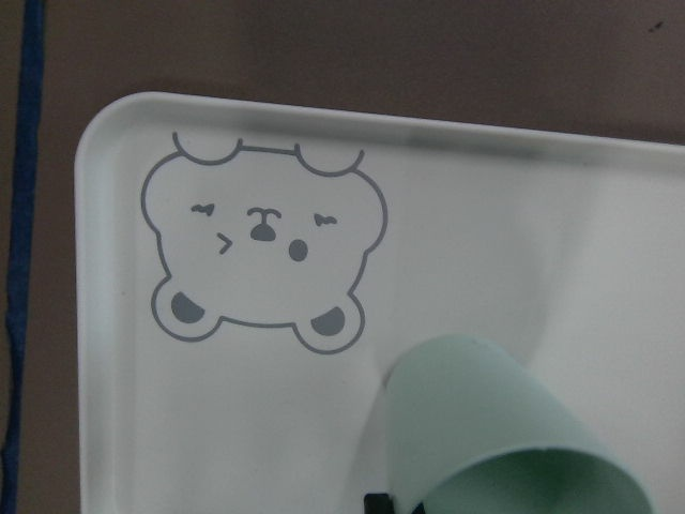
What's the depth to point (309, 334)? Reply in plain English. Answer: It's 8.6 inches away.
Report the depth value at point (360, 116). Reply in plain English. Answer: That's 7.7 inches.
Point (193, 177) is less than 17 inches from camera, true? Write 1 for yes and 0 for no. Answer: 1
Camera distance of point (34, 141)? Reply in plain English. Answer: Roughly 8.0 inches from the viewpoint.
Distance of point (350, 100) from the lens? Reply in plain English. Answer: It's 7.9 inches away.
Give an estimate of the distance between point (193, 177) and point (309, 334). Reply in plain English. Answer: Around 3.3 inches, point to point.
